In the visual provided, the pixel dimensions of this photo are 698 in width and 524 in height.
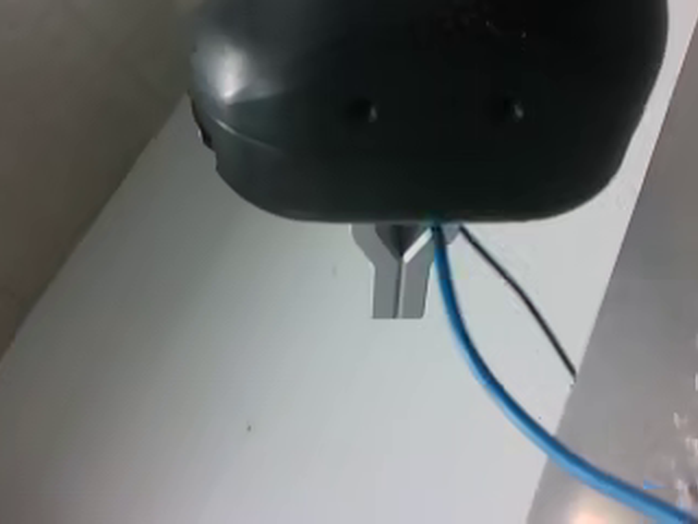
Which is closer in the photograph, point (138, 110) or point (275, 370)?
point (275, 370)

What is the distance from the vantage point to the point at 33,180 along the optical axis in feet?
7.210

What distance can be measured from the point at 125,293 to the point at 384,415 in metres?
1.062

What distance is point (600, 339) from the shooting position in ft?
1.056

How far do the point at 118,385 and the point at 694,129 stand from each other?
160.4 centimetres

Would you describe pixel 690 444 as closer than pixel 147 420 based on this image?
Yes

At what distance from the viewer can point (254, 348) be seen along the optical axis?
151.2 centimetres

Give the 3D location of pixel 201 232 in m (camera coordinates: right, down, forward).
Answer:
(-0.431, -0.086, 1.940)

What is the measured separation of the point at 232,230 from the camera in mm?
1855

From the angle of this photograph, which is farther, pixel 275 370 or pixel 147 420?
pixel 147 420

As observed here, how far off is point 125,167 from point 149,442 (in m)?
1.257

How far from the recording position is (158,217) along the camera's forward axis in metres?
2.132

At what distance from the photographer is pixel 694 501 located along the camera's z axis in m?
0.260

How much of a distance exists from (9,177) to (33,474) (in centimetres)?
97.6

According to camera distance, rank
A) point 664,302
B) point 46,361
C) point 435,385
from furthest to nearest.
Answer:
point 46,361
point 435,385
point 664,302

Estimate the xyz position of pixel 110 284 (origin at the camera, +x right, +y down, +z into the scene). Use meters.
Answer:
(-0.735, 0.071, 2.038)

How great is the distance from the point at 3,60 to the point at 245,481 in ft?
5.224

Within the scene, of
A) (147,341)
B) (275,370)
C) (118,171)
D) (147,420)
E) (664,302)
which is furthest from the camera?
(118,171)

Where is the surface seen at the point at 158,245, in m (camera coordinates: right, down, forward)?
(-0.584, -0.050, 2.029)

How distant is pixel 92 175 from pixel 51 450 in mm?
1038

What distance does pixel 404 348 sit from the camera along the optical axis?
128.1 cm

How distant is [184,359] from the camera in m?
1.629

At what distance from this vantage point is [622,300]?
328 millimetres
